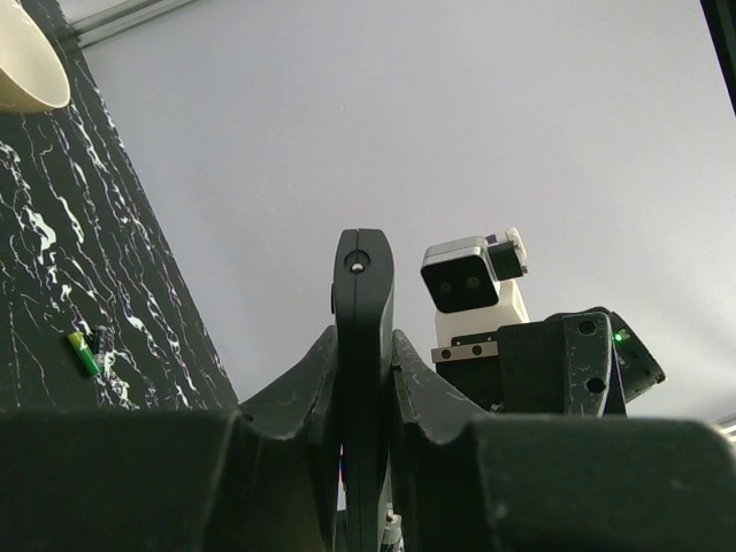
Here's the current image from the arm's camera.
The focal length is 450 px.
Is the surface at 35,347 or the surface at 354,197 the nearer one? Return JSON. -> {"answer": "surface at 35,347"}
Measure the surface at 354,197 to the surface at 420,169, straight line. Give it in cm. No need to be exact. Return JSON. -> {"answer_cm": 12}
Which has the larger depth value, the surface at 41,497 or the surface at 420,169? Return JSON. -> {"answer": "surface at 420,169"}
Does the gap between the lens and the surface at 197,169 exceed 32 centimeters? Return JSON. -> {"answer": true}
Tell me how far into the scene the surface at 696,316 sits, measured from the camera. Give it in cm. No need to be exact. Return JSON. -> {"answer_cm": 79}
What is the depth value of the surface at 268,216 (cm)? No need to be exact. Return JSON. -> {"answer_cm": 75}
